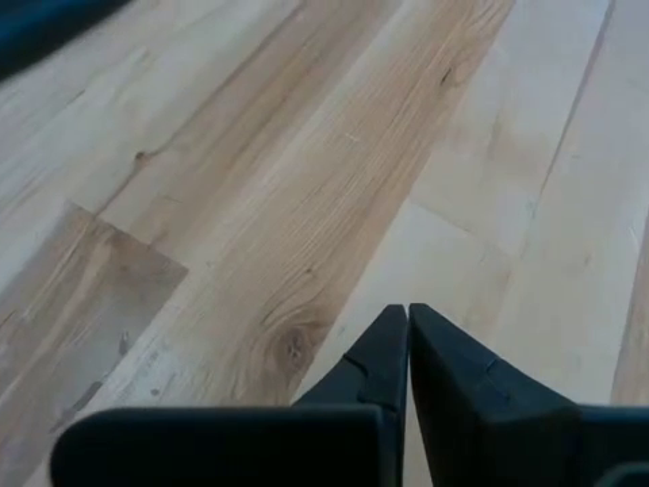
distance camera the surface at 346,411
Maybe 3.5cm.
What depth would a depth sensor at the camera report for the surface at 46,353?
Approximately 11.7cm.
What is the distance between the camera and the surface at 25,135?
The surface at 25,135 sits about 14.1cm away.
Let me know the depth of the surface at 4,61.
15.2cm or so.
The surface at 253,19: less than 9cm from camera?
No.
What is the true 3D distance from the surface at 576,273 to the surface at 422,367?
About 9.3cm apart.
Guess how far the surface at 576,273 is from the lens.
Roughly 14.5cm.
Is the surface at 422,367 less than 4cm from the camera?
No.
